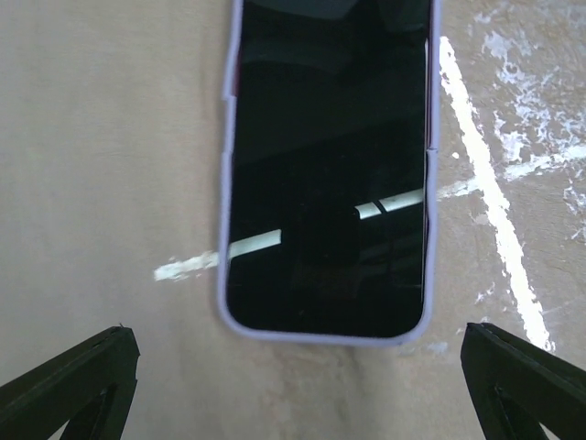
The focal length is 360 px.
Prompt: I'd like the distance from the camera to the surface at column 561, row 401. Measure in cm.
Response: I'd say 6.1 centimetres.

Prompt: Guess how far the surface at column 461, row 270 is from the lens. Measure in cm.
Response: 13.3 centimetres, roughly.

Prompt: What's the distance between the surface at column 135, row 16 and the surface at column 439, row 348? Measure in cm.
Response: Estimated: 17.9 centimetres.

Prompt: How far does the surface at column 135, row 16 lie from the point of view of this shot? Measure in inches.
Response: It's about 5.8 inches away.

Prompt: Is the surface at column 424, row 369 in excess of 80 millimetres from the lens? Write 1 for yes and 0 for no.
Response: 1

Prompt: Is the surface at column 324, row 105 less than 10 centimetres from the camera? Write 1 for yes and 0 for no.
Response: 0

